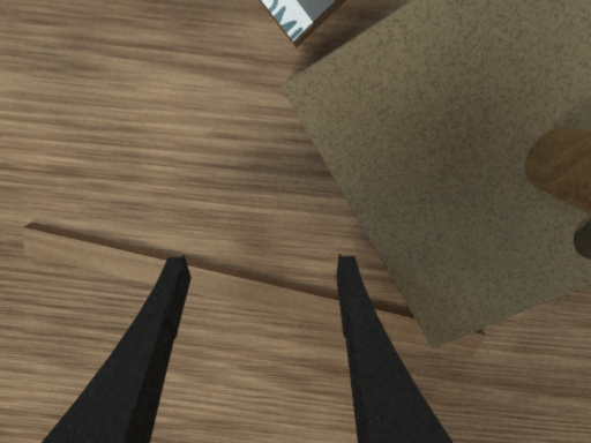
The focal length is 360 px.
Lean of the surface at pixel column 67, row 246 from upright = 90°
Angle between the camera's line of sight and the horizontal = 67°
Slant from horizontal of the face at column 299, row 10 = 0°
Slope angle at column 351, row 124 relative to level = 0°
